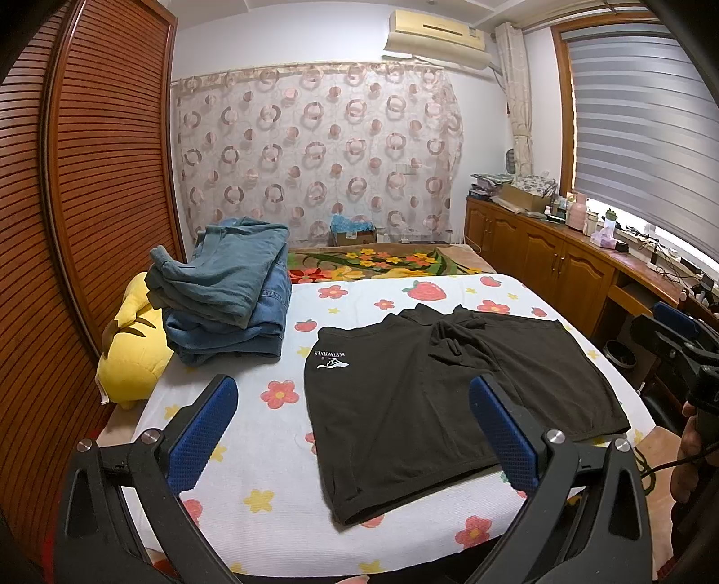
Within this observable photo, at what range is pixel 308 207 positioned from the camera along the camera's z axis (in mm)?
2036

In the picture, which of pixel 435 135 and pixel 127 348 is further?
pixel 435 135

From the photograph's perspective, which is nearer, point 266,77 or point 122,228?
point 122,228

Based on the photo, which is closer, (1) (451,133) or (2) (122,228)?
(2) (122,228)

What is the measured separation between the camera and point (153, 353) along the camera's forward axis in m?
0.458

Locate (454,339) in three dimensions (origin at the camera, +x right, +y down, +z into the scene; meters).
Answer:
(0.139, 0.051, 0.362)

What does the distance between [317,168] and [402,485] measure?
208.1 cm

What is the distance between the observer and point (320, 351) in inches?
13.43

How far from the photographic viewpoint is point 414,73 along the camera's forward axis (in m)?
1.585

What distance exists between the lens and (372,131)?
1810 millimetres

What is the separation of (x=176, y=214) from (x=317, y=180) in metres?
1.173

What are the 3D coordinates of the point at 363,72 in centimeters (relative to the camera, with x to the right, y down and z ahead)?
(7.9, -172.4, 155.4)

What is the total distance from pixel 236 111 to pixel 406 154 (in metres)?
1.342

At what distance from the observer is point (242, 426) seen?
25.0 centimetres

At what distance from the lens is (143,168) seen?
2.426 feet

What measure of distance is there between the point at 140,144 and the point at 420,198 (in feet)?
6.441

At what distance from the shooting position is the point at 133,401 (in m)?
0.434

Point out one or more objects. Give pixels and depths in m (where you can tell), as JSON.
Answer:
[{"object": "yellow plush toy", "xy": [130, 355], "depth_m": 0.420}, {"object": "flower-print bed sheet", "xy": [270, 454], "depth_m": 0.225}, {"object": "wooden wardrobe", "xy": [90, 202]}, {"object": "low cabinet", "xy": [553, 261], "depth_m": 1.330}]
